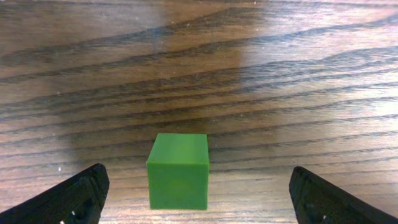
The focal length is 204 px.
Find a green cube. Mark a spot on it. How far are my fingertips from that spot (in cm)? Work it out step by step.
Where the fingertips would meet: pixel (199, 176), depth ≈ 9.9 cm
Green cube: pixel (178, 171), depth ≈ 8.4 cm
Forward = object depth − fingertip depth = 8.4 − 9.9 = -1.5 cm
Right of the fingertips ≈ -0.8 cm
Down from the fingertips ≈ -0.7 cm
Straight-line distance = √(forward² + right² + down²) = √((-1.5)² + (-0.8)² + (-0.7)²) = 1.8 cm
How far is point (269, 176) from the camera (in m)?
0.119
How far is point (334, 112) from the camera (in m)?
0.105
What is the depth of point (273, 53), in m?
0.094
